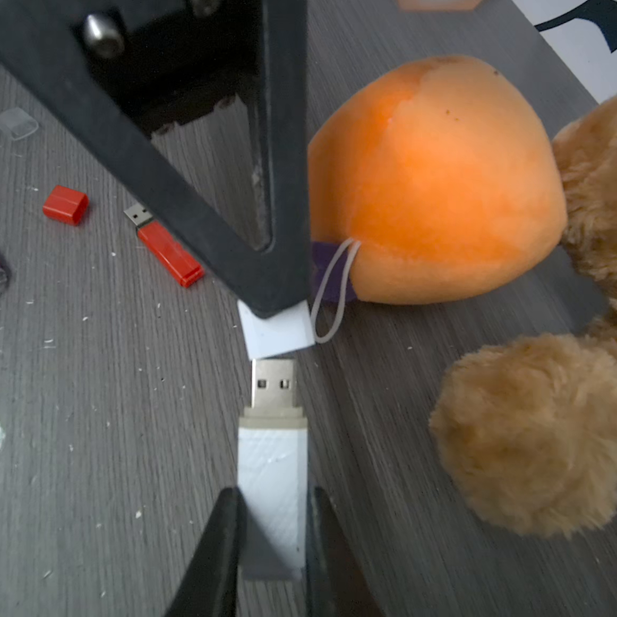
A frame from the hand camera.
To aim at the bare plug at column 274, row 385, where should the TCP go, across and up or down? (Unit: centimeters)

left by 0.1 cm, then up by 2.9 cm

Report fingertip-to-white USB drive at column 272, row 465 range. (Unit: centimeters)

1.5 cm

Tell me how much farther the gripper must advance to line up with the bare plug at column 274, row 385. (Unit: centimeters)

1.1 cm

